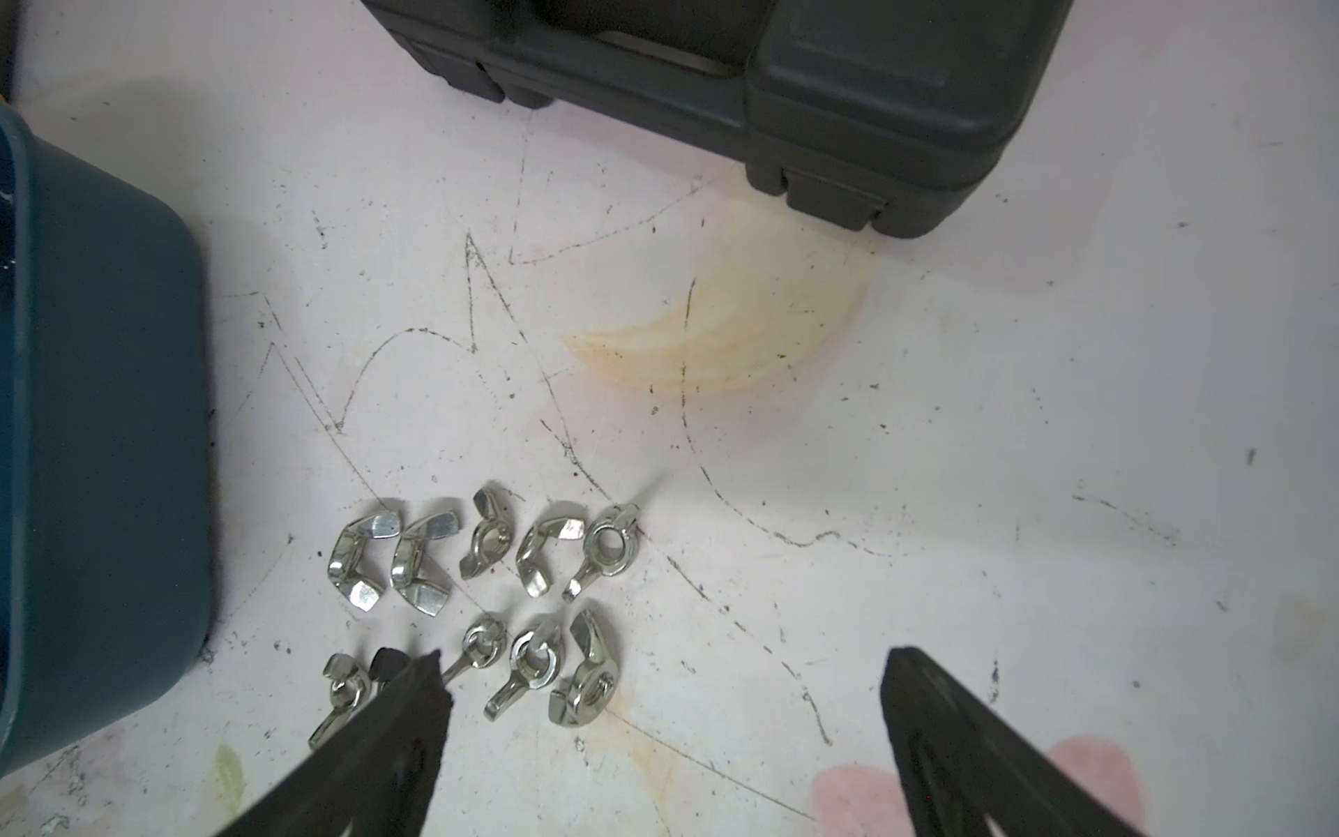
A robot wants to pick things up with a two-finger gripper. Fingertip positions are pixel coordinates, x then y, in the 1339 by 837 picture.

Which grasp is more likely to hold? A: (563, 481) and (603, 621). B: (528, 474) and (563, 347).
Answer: A

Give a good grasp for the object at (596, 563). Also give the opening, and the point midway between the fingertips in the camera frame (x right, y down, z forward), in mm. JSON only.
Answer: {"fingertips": [[575, 482], [593, 624]], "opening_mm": 50, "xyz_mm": [-30, 51, 180]}

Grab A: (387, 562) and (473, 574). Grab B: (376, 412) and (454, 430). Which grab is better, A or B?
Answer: A

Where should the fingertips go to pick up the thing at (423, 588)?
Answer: [[390, 552], [473, 568]]

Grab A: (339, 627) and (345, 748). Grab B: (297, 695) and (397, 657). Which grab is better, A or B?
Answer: A

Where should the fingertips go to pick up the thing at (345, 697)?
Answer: [[340, 639], [357, 734]]

